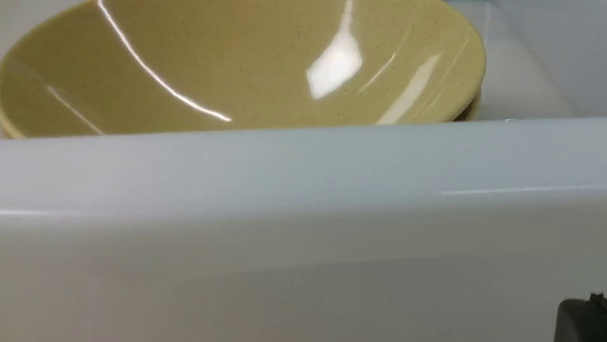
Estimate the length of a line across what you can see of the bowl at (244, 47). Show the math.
True span ≈ 22.3 cm
Opposite edges: (5, 57), (480, 39)
Span in the image = sqrt((480 - 5)^2 + (57 - 39)^2) = 475 px
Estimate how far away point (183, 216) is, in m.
0.12
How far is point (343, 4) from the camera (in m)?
0.35
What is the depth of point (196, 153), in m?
0.13
